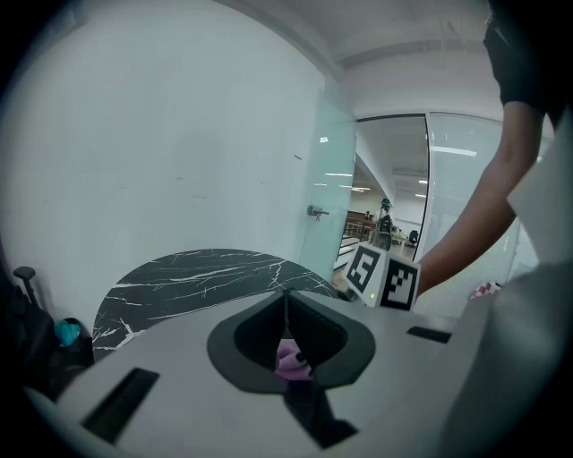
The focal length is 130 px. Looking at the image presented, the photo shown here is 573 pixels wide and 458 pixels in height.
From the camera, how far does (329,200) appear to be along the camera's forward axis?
1388 mm

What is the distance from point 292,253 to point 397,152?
3748 millimetres

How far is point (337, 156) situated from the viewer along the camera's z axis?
1335mm

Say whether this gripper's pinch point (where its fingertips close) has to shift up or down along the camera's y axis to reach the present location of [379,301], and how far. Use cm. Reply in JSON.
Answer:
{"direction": "down", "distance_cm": 2.1}

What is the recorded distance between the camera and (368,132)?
208.4cm

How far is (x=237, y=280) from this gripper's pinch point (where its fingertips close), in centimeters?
44.2

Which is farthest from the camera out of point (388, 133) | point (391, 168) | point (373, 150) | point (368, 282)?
point (391, 168)

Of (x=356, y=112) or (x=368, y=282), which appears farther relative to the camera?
(x=356, y=112)

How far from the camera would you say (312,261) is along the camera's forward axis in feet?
4.657

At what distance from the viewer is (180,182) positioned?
0.552 metres

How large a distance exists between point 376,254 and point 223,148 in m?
0.826

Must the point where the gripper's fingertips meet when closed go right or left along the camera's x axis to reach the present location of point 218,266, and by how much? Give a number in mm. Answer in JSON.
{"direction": "left", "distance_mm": 302}

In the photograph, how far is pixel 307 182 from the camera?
113.0 centimetres

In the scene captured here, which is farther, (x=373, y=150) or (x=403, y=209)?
(x=403, y=209)

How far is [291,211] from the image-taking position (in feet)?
3.523

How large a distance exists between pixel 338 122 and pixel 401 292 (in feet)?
5.771

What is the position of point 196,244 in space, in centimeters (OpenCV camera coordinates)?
(-48.4, 9.7, 65.5)

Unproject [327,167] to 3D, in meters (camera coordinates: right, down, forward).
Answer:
(0.415, -0.593, 1.260)

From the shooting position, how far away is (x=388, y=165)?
313.8 centimetres

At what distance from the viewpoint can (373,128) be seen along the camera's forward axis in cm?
198.0

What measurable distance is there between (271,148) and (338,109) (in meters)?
1.150

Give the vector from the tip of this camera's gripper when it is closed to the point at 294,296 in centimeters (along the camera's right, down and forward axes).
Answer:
(-0.2, -0.3, -1.9)

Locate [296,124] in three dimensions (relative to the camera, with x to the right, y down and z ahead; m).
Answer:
(0.088, -0.818, 0.930)

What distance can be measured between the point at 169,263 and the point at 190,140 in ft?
1.950

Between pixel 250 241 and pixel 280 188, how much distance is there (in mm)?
440

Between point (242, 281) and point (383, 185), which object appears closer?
point (242, 281)

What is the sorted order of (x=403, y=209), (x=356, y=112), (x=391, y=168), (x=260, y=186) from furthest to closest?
(x=403, y=209)
(x=391, y=168)
(x=356, y=112)
(x=260, y=186)
